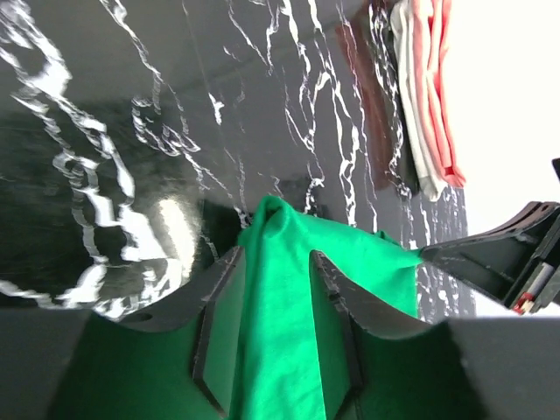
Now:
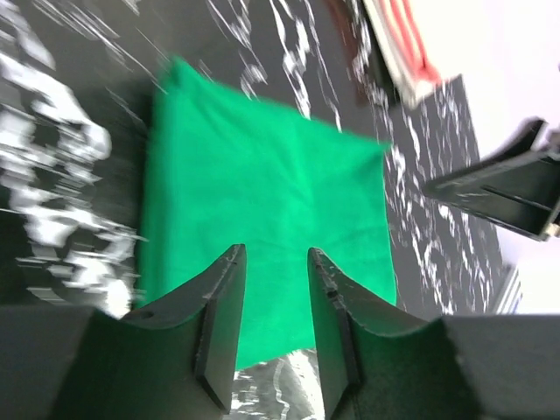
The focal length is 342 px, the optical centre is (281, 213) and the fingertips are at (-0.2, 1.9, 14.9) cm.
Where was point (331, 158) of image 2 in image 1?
[379, 270]
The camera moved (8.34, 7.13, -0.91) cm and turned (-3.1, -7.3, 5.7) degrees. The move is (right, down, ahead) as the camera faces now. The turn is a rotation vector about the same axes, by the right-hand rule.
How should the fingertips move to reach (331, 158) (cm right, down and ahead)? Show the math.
In image 1: (379, 270)
Lens distortion: small
Corrected for the turn = (379, 270) rotated by (3.1, 7.3, -5.7) degrees = (432, 241)
Shift in x = 432 − 331 = 101 px
Pixels from centre = 432 − 281 = 151 px
Depth = (focal length × move right − pixels from centre × move ahead) ÷ shift = (342 × 8.34 − 151 × (-0.91)) ÷ 101 = (2852.28 − (-137.41)) ÷ 101 = 2989.69 ÷ 101 = 29.6 cm
Right of the camera = (x − centre x) × depth ÷ focal length = (331 − 281) × 29.6 ÷ 342 = 4.3 cm
Down from the camera = (y − centre y) × depth ÷ focal length = (158 − 213) × 29.6 ÷ 342 = -4.8 cm
Offset = (right, down, depth) − fingertips = (4.3, -4.8, 29.6) − (-0.2, 1.9, 14.9) = (4.5, -6.7, 14.7) cm
Would the fingertips close on that exact spot? no
